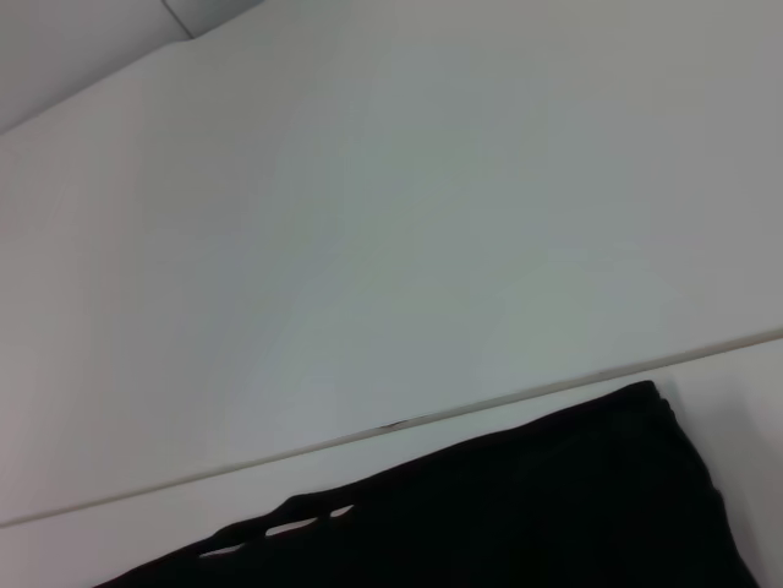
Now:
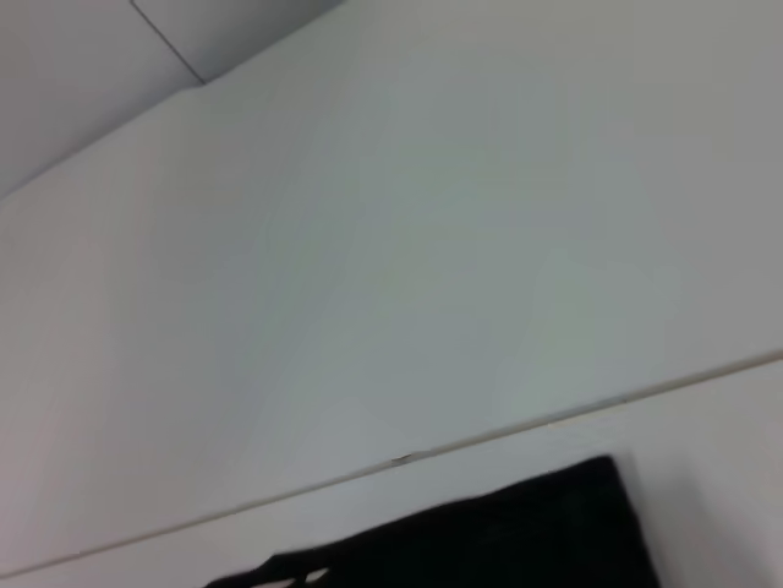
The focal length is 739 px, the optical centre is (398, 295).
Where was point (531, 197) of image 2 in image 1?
[534, 163]
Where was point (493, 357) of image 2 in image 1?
[491, 324]
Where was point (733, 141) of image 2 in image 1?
[746, 110]
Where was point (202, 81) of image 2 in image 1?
[190, 35]
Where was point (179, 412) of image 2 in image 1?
[160, 372]
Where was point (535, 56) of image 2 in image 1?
[541, 19]
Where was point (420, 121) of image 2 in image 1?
[419, 82]
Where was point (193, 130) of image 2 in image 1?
[180, 85]
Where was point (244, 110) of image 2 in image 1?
[233, 66]
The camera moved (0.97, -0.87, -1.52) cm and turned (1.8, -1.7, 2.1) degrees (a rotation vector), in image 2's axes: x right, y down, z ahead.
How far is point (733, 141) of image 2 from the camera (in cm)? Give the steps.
Same point in image 1: (746, 110)
Lens distortion: small
With the camera's turn undone = (746, 110) rotated by (-1.8, 1.7, -2.1) degrees = (764, 119)
Parallax in x = 764 - 733 = 31 px
Pixels from centre = 764 - 398 = 366 px
Depth = (focal length · move right - pixels from centre · move ahead) / parallax = (739 · 0.97 - 366 · (-1.52)) / 31 = (716.83 - (-556.32)) / 31 = 1273.15 / 31 = 41.1 cm
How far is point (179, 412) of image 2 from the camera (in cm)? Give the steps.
Same point in image 1: (160, 372)
Lens distortion: small
With the camera's turn undone = (160, 372) rotated by (-1.8, 1.7, -2.1) degrees = (186, 403)
Parallax in y = 403 - 412 = -9 px, too small to triangulate
Depth ≈ 54.7 cm
